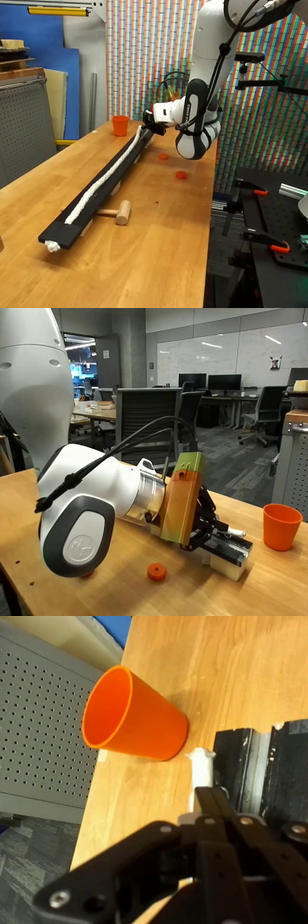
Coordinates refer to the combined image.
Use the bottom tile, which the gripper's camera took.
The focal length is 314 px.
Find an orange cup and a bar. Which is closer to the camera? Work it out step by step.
Orange cup: at (143, 716), depth: about 26.7 cm
Bar: at (295, 774), depth: about 16.1 cm
Depths: 16.1 < 26.7
Answer: bar
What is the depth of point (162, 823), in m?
0.122
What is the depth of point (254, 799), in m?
0.176
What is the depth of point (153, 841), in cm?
11.0
